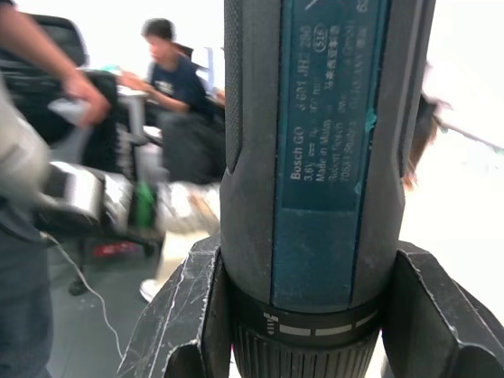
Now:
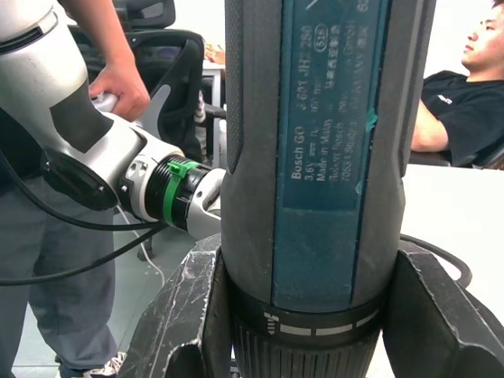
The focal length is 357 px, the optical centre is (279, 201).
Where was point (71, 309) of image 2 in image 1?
[8, 356]
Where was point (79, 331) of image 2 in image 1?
[18, 376]
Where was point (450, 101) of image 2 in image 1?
hidden
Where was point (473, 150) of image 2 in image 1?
hidden
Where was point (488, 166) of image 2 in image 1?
hidden
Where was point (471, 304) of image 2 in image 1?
on the gripper
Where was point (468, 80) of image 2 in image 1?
hidden
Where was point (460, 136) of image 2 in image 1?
hidden
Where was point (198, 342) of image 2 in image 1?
on the gripper
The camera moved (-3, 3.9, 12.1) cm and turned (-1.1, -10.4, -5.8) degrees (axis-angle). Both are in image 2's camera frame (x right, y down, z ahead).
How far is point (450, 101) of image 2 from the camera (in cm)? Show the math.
In image 1: hidden, so can't triangulate
Estimated depth ≈ 104.2 cm
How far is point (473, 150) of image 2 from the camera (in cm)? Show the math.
In image 1: hidden, so can't triangulate
Estimated depth ≈ 99.6 cm
